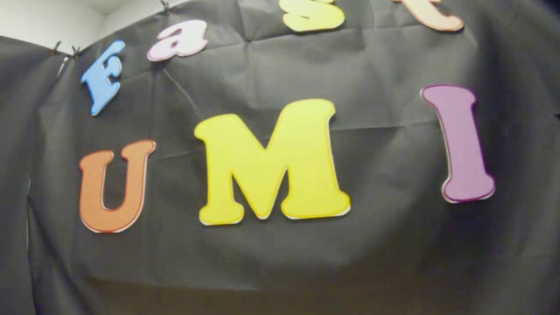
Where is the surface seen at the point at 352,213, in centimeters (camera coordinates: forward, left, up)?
(56.5, -15.4, -12.6)

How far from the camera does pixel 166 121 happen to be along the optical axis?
757 millimetres

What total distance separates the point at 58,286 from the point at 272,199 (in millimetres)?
859

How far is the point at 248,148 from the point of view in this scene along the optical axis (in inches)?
26.13

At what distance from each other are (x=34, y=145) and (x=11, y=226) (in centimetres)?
40.7

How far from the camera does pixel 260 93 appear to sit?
0.72m

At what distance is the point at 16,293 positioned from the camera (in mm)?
572

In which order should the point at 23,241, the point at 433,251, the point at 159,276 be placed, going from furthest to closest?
the point at 23,241
the point at 159,276
the point at 433,251

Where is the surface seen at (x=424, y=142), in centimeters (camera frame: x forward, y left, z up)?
(56.5, -32.0, 5.6)

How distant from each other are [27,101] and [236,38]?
37.59 inches

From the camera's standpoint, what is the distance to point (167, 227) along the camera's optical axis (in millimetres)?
640

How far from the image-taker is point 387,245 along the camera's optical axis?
0.53 metres

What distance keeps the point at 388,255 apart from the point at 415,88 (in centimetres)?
44.7

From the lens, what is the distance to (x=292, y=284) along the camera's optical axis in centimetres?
54.5

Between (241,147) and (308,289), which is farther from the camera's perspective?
(241,147)

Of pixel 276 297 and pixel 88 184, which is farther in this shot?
pixel 88 184

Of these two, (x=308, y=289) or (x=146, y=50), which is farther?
(x=146, y=50)

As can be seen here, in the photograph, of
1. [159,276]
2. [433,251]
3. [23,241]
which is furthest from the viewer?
[23,241]

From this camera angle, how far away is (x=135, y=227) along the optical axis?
0.66 m

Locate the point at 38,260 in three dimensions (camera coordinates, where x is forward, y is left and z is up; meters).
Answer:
(0.690, 0.892, -0.386)

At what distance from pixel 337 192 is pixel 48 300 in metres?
1.08

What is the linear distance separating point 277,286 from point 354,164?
1.122 feet

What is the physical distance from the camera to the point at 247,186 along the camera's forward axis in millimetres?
631
